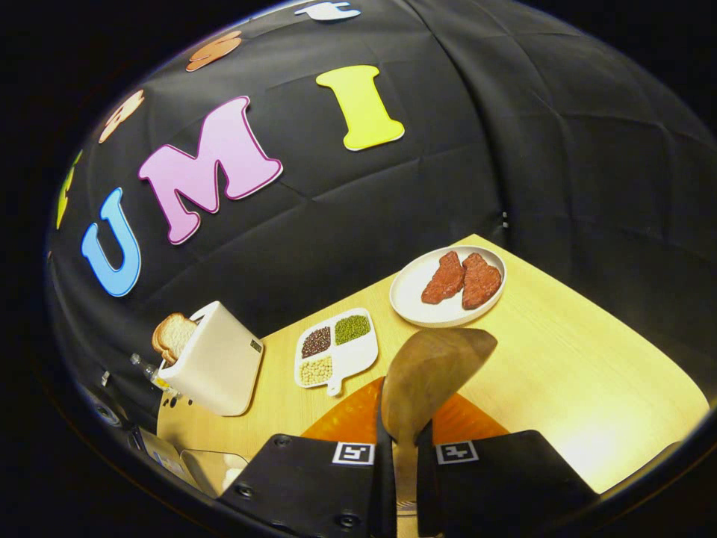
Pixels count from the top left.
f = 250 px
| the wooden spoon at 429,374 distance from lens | 7.4 cm |
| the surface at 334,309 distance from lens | 49.6 cm |
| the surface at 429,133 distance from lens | 52.4 cm |
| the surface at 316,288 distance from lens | 62.0 cm |
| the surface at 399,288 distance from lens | 42.0 cm |
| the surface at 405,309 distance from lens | 37.2 cm |
